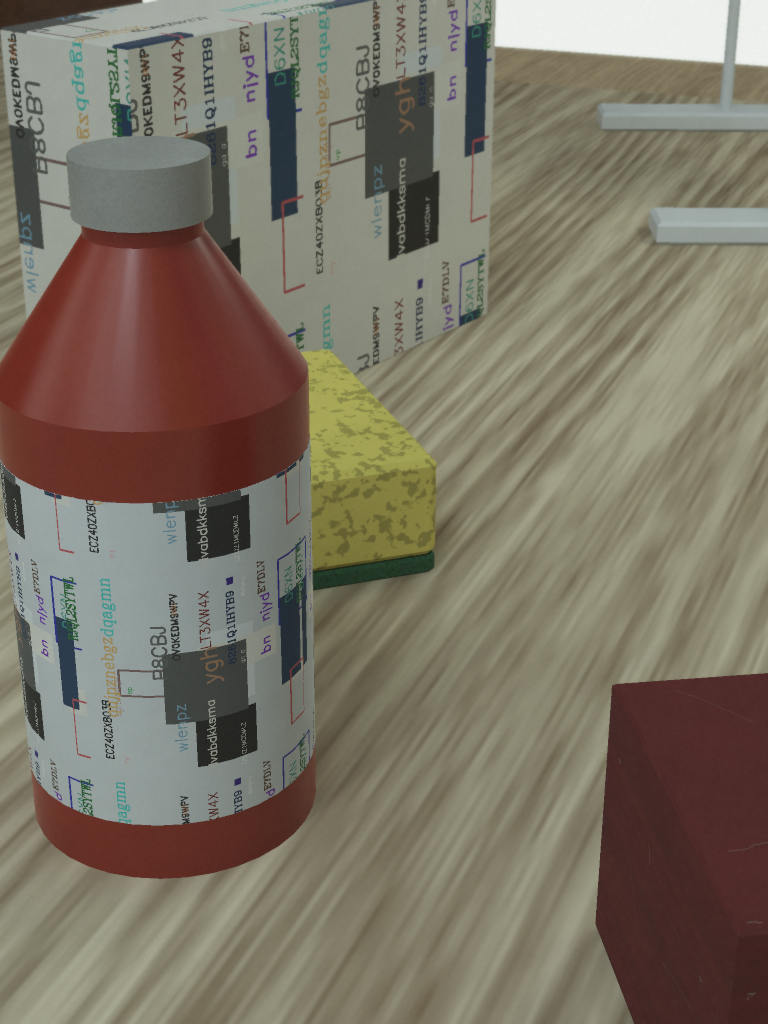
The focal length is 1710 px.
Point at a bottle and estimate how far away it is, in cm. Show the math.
Position in the image: (159, 533)
Edge pixels: (149, 136), (162, 878)
Size in the image = sqrt((162 - 149)**2 + (878 - 136)**2) = 742 px
Physical size ~ 16.7 cm
Distance = focal length * physical size / size in the image = 1710 * 16.7 / 742 = 38.5 cm
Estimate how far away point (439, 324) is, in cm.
73.0
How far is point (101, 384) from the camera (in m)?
0.349
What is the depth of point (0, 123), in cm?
109.9
